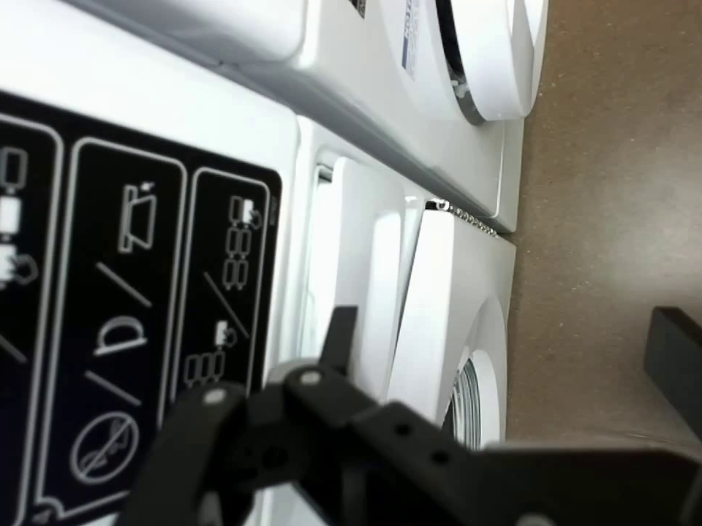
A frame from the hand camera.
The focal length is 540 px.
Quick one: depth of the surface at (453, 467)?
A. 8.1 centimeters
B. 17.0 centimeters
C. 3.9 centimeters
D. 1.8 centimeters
A.
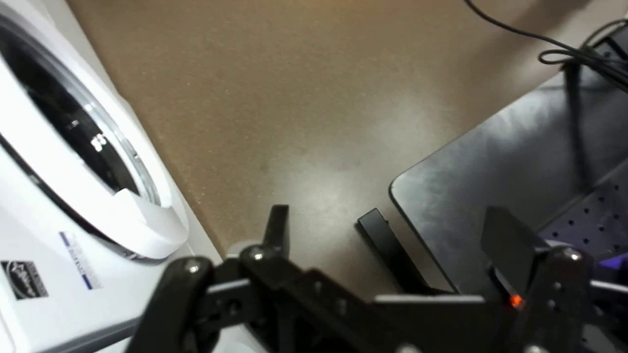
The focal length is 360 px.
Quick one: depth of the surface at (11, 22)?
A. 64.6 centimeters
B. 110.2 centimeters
A.
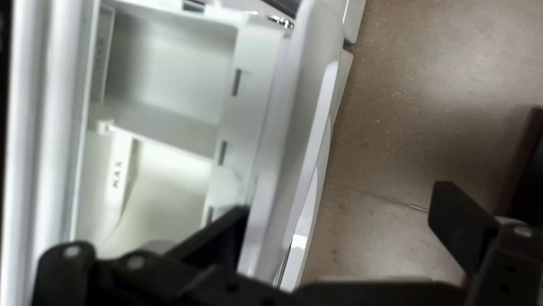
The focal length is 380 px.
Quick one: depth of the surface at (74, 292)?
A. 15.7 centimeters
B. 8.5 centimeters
B.
